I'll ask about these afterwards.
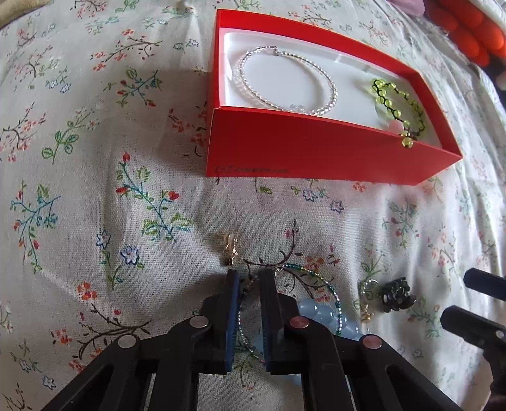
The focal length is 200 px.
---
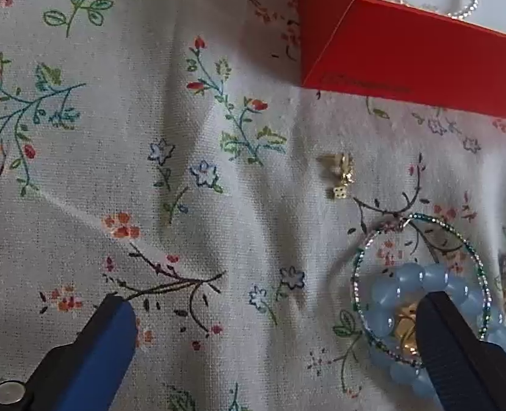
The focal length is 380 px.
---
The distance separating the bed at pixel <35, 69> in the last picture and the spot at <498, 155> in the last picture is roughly 206mm.
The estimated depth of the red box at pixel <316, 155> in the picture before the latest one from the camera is 115mm.
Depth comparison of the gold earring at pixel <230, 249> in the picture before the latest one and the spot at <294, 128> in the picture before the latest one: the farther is the gold earring at pixel <230, 249> in the picture before the latest one.
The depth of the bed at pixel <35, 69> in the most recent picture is 152mm.
